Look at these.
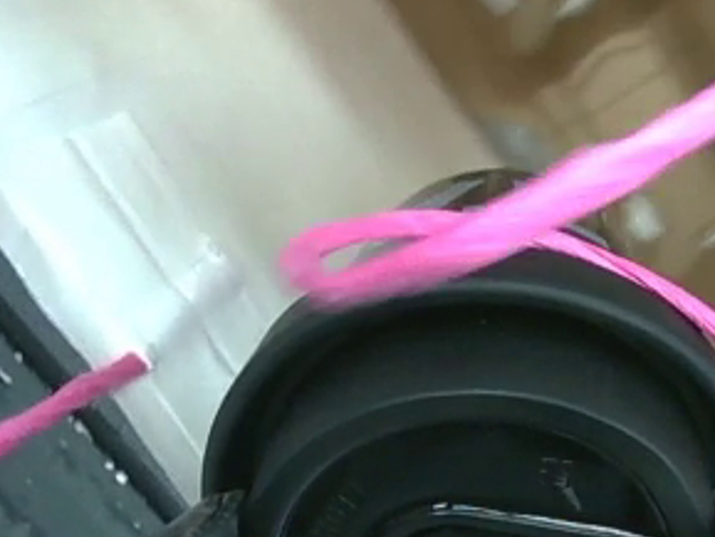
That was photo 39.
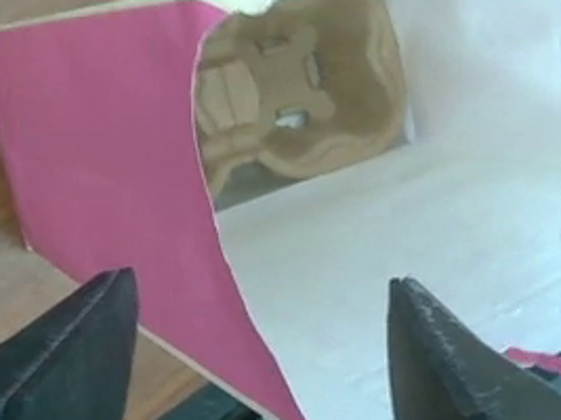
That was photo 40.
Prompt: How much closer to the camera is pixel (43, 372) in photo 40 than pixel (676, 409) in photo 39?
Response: 0.034 metres.

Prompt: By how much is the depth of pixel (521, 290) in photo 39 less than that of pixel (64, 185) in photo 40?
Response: 0.177 metres.

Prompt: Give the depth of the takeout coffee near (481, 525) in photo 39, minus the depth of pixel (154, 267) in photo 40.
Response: -0.109 metres.

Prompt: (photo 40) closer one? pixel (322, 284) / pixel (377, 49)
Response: Pixel (322, 284).

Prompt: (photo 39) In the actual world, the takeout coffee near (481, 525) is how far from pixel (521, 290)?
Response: 0.032 metres.

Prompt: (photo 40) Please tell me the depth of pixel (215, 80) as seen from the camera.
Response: 0.447 metres.

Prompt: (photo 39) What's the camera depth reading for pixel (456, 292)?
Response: 0.128 metres.

